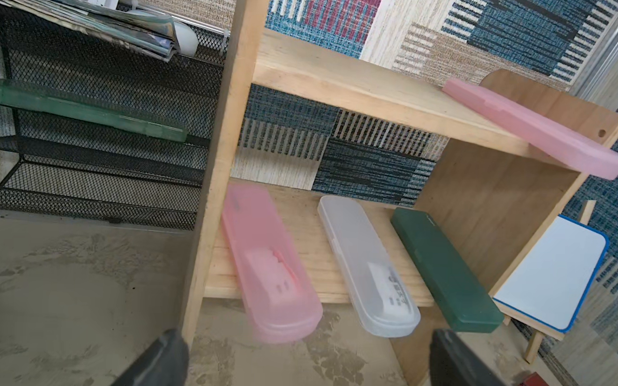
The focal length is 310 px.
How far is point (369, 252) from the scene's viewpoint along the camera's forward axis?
421mm

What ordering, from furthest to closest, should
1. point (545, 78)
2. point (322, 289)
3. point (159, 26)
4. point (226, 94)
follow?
point (545, 78) → point (322, 289) → point (159, 26) → point (226, 94)

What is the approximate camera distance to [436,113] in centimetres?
27.1

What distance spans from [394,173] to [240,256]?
0.529 metres

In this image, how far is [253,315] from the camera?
0.294 m

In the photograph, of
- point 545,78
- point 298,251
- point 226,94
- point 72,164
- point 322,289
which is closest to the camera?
point 226,94

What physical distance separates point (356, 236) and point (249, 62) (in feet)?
0.947

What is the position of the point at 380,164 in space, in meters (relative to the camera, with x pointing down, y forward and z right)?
(-0.067, 0.750, 0.170)

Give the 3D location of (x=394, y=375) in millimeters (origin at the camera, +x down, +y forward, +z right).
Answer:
(293, 565, 148)

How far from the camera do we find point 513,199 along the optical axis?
41.0 cm

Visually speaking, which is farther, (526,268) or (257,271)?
(526,268)

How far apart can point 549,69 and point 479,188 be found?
458 millimetres

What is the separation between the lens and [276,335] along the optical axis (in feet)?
0.960

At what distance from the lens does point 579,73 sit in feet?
2.344

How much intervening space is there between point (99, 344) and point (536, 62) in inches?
37.50

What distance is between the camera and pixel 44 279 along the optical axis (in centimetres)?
50.3

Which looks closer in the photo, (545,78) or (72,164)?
(72,164)

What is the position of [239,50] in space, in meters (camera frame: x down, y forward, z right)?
(-0.090, 0.205, -0.047)

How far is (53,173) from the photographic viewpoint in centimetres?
57.6

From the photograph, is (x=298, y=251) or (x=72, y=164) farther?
(x=72, y=164)

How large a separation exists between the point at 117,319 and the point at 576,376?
3.078ft

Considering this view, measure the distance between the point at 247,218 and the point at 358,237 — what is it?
6.07 inches

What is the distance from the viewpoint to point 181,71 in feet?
1.687
